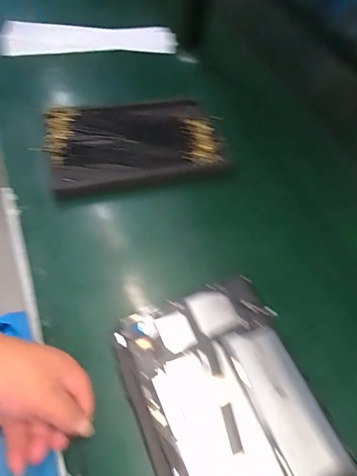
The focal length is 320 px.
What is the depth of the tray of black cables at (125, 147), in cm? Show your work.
Opposite edges: (45, 153), (214, 125)
Physical size ≈ 24.5 cm
Size in pixels = √((214 - 45)² + (153 - 125)²) = 171 px
Depth = focal length × physical size / size in pixels = 320 × 24.5 / 171 = 45.8 cm
